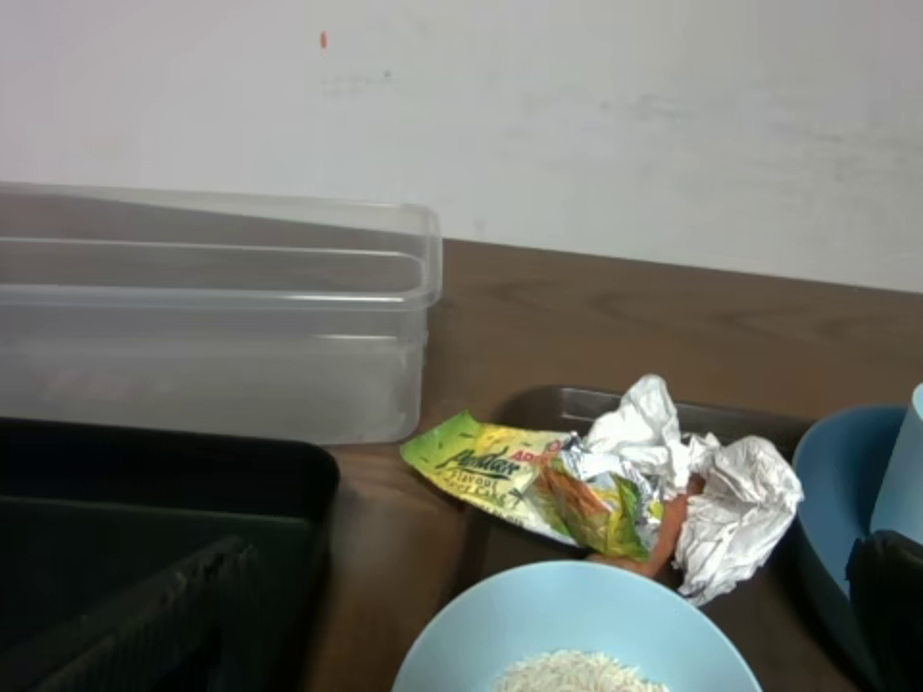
Is the black tray at (77, 506) positioned less than 700 mm from the arm's fingertips? Yes or no? Yes.
